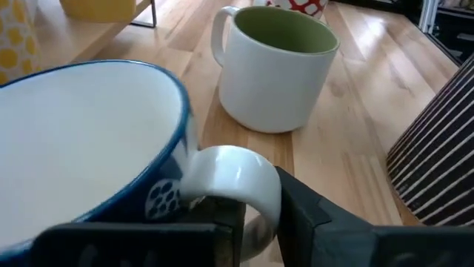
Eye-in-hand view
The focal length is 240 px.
[request] A scan reads the image's pixels row by row starting from the top. Which does it reach first, the blue-and-white patterned ceramic mug near (102, 162) or the dotted mug near (20, 62)?
(a) the dotted mug (b) the blue-and-white patterned ceramic mug
[reply] a
[request] If a detector's box slid from the dotted mug near (20, 62) onto the white handle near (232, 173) by mistake, did it slide left or right?
(a) right (b) left
[reply] a
[request] For a loop over y counting down from height-1 in top-left-origin pixel coordinates, which is reached first, the white handle or the dotted mug near (20, 62)?
(a) the dotted mug (b) the white handle
[reply] b
[request] For an observer opposite the camera and looking at it, does the blue-and-white patterned ceramic mug near (102, 162) appear to the right of the white handle?
(a) no (b) yes
[reply] b
[request] From the camera's view, a person staring at the dotted mug near (20, 62) hears 'look at the blue-and-white patterned ceramic mug near (102, 162)'. Which way do they turn, left or right?
(a) right (b) left
[reply] a
